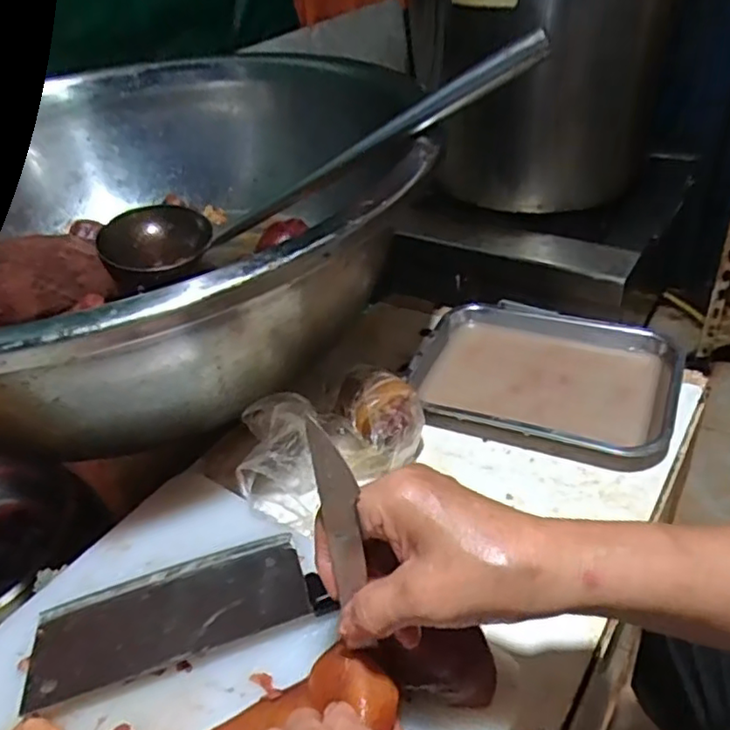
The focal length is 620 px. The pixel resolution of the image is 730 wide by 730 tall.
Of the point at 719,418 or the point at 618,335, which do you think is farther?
the point at 719,418

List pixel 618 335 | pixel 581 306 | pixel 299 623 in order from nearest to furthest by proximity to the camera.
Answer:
pixel 299 623
pixel 618 335
pixel 581 306

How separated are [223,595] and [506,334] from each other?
39.1cm

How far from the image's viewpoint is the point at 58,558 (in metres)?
0.637

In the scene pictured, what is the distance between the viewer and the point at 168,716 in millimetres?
379

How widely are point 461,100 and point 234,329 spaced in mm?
249

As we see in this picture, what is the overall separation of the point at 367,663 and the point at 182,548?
210mm

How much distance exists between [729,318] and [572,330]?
3.867 feet

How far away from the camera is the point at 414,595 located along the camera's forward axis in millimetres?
274

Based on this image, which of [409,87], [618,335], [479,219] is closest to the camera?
[618,335]

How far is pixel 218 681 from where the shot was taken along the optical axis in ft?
1.281

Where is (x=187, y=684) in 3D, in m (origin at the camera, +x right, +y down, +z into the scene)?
(-0.113, 0.202, 0.393)

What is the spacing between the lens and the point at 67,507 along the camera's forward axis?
662mm

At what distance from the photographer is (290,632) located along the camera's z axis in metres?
0.400

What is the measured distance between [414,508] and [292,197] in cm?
41.3

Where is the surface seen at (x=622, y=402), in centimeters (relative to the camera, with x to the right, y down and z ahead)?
(23.7, 3.5, 57.2)

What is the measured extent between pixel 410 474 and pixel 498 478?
0.803 ft

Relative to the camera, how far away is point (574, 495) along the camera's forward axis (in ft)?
1.635

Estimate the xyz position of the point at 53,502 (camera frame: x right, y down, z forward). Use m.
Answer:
(-0.335, 0.148, 0.668)

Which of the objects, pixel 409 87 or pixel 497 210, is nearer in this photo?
pixel 409 87

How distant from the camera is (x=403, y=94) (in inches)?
27.98

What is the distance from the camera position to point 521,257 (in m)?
1.278

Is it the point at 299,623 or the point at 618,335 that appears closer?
the point at 299,623
